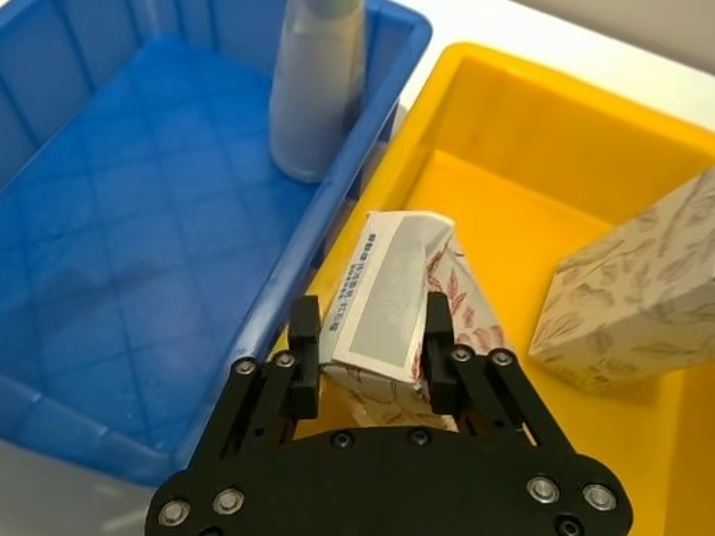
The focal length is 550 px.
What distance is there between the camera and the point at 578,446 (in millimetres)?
245

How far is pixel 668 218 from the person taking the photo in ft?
0.71

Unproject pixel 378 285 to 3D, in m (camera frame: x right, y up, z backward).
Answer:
(0.006, -0.005, -0.171)

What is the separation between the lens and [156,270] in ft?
0.86

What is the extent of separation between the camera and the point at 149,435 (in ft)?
0.75

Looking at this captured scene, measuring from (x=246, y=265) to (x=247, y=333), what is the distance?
0.10m

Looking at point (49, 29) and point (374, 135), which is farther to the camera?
point (49, 29)

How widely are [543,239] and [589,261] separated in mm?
43

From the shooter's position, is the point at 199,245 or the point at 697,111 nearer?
the point at 199,245

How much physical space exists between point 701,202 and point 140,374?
23.7cm

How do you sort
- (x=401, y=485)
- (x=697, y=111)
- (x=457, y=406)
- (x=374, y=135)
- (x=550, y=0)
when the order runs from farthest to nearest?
(x=550, y=0) → (x=697, y=111) → (x=374, y=135) → (x=457, y=406) → (x=401, y=485)

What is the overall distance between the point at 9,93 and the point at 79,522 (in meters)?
0.20

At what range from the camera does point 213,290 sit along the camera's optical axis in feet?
0.86

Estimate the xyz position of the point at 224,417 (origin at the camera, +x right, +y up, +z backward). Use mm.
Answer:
(-34, -38, -138)

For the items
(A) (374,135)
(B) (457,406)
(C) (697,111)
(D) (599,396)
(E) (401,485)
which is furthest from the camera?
(C) (697,111)

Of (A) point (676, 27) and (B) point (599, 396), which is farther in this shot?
(A) point (676, 27)

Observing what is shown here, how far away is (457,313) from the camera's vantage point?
0.614 ft

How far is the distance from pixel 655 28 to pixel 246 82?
0.996ft

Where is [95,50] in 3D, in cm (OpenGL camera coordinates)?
(-14.8, 12.2, -29.9)

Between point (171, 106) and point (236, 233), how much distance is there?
0.324ft

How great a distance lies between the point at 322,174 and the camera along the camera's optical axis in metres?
0.28

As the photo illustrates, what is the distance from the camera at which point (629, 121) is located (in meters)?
0.26

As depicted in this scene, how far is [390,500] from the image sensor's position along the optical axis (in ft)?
0.34
